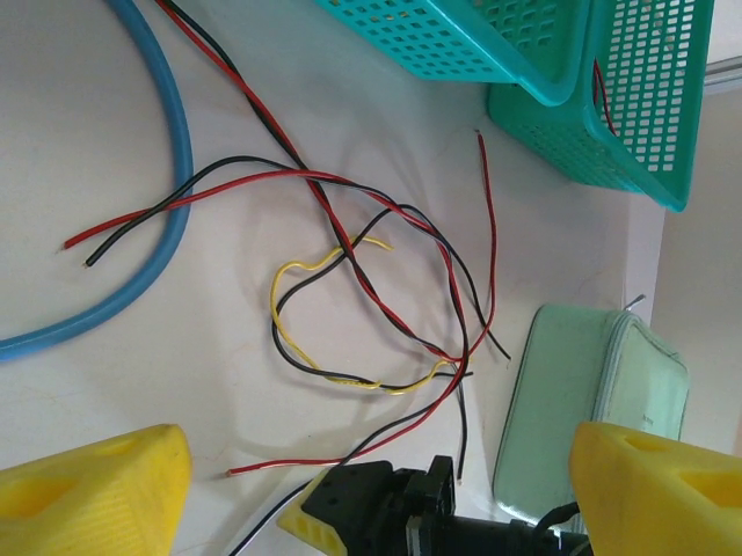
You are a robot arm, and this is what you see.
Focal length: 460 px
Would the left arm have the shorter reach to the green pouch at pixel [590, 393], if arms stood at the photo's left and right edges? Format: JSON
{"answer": "no"}
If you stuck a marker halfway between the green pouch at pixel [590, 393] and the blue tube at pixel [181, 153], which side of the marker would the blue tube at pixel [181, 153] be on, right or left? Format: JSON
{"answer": "left"}
